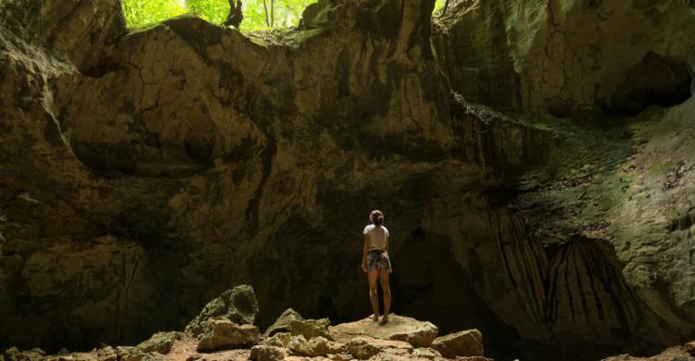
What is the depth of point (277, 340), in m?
5.406
